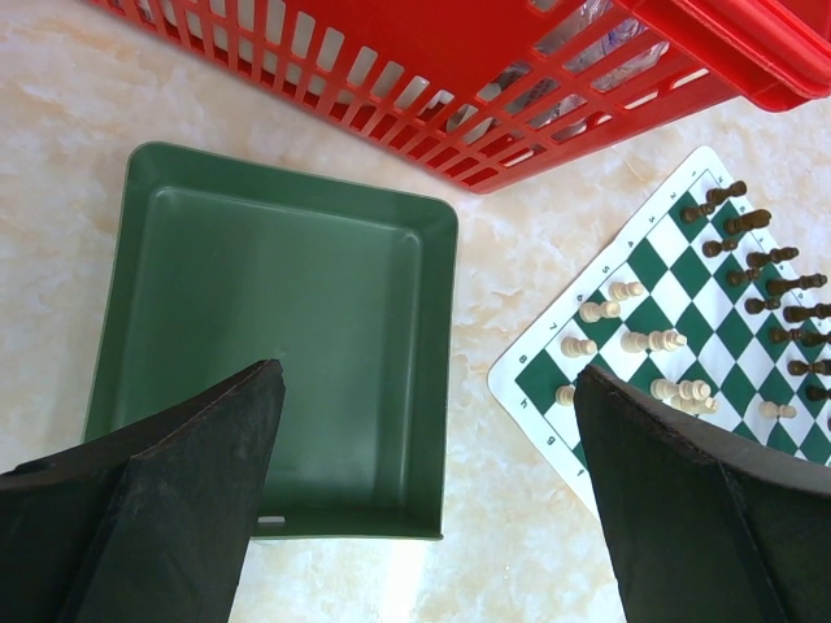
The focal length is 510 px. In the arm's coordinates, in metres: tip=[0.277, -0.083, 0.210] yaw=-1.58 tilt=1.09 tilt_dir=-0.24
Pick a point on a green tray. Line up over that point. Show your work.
Green tray: pixel (249, 262)
Where the gripper would land: (312, 390)
Offset right in the picture: about -0.043 m
Offset up in the picture: about 0.080 m
Picture right, in the arm's axes = (cos(yaw), sin(yaw)) = (cos(-1.58), sin(-1.58)) = (-0.009, -1.000)
Picture up, in the arm's axes = (-sin(yaw), cos(yaw)) = (1.000, -0.009)
Move = offset right * picture right + offset up * picture up = -0.043 * (-0.009, -1.000) + 0.080 * (1.000, -0.009) = (0.080, 0.042) m
Goal = tip + move = (0.277, -0.083) + (0.080, 0.042) = (0.357, -0.041) m
Length of the move = sqrt(0.080^2 + 0.042^2) = 0.090 m
Lined up before the move (within 0.02 m)? 0.090 >= 0.02, so no
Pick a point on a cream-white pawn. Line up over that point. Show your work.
Cream-white pawn: pixel (573, 347)
Where the gripper would land: (312, 390)
Offset right in the picture: about 0.197 m
Offset up in the picture: about 0.033 m
Picture right, in the arm's axes = (cos(yaw), sin(yaw)) = (cos(-1.58), sin(-1.58)) = (-0.009, -1.000)
Picture up, in the arm's axes = (-sin(yaw), cos(yaw)) = (1.000, -0.009)
Move = offset right * picture right + offset up * picture up = 0.197 * (-0.009, -1.000) + 0.033 * (1.000, -0.009) = (0.031, -0.197) m
Goal = tip + move = (0.277, -0.083) + (0.031, -0.197) = (0.308, -0.280) m
Length of the move = sqrt(0.031^2 + (-0.197)^2) = 0.199 m
Lined up before the move (within 0.02 m)? 0.199 >= 0.02, so no
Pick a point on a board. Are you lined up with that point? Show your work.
Board: pixel (656, 252)
Where the gripper would land: (312, 390)
Offset right in the picture: about 0.295 m
Offset up in the picture: about 0.121 m
Picture right, in the arm's axes = (cos(yaw), sin(yaw)) = (cos(-1.58), sin(-1.58)) = (-0.009, -1.000)
Picture up, in the arm's axes = (-sin(yaw), cos(yaw)) = (1.000, -0.009)
Move = offset right * picture right + offset up * picture up = 0.295 * (-0.009, -1.000) + 0.121 * (1.000, -0.009) = (0.118, -0.296) m
Goal = tip + move = (0.277, -0.083) + (0.118, -0.296) = (0.395, -0.379) m
Length of the move = sqrt(0.118^2 + (-0.296)^2) = 0.319 m
Lined up (within 0.02 m)? 0.319 >= 0.02, so no
